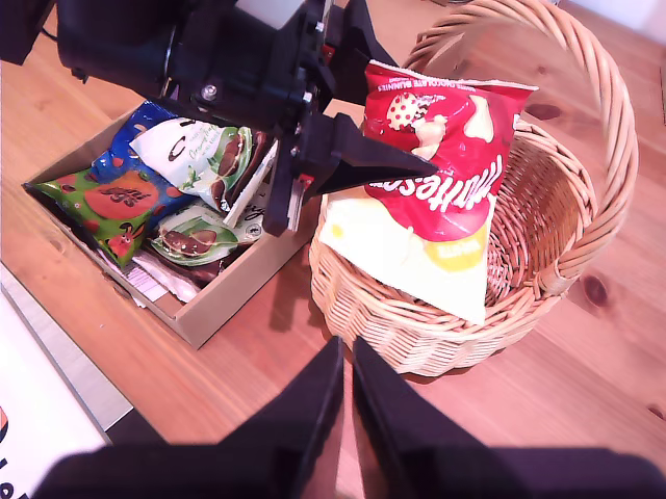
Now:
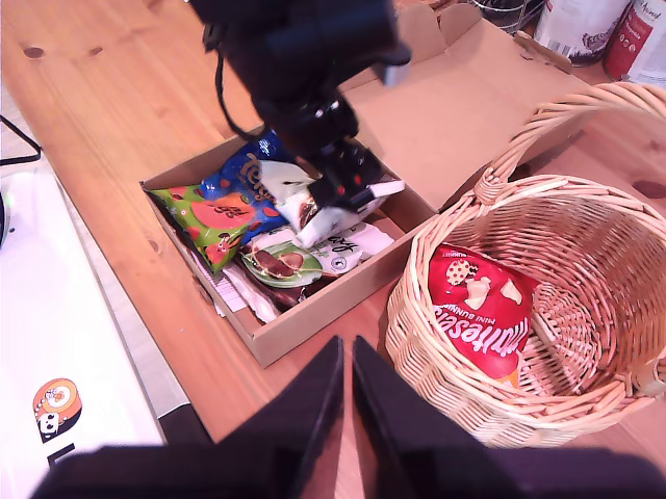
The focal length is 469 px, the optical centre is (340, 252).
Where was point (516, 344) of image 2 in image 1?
hidden
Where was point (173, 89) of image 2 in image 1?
[51, 79]
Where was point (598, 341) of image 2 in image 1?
[509, 262]
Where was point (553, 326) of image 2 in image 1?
hidden
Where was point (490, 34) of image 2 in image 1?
out of view
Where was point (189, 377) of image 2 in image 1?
[118, 372]
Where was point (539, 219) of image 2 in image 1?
hidden
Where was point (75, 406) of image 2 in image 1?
[1, 423]
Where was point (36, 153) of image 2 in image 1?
out of view
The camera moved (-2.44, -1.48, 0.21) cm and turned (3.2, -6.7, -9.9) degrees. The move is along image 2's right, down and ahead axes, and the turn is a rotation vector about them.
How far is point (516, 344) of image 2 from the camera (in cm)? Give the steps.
Same point in image 1: hidden, so can't triangulate
Depth ≈ 38.0 cm
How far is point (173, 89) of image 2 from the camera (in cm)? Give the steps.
Same point in image 1: (51, 79)
Lens distortion: small
Corrected for the turn = (51, 79) rotated by (-3.2, 6.7, 9.9) degrees = (155, 78)
Shift in x = 155 − 173 = -18 px
Pixels from centre = 155 − 340 = -185 px
Depth = (focal length × move right − pixels from centre × move ahead) / shift = (469 × (-2.44) − (-185) × 0.21) / (-18) = (-1144.36 − (-38.85)) / (-18) = -1105.51 / (-18) = 61.4 cm
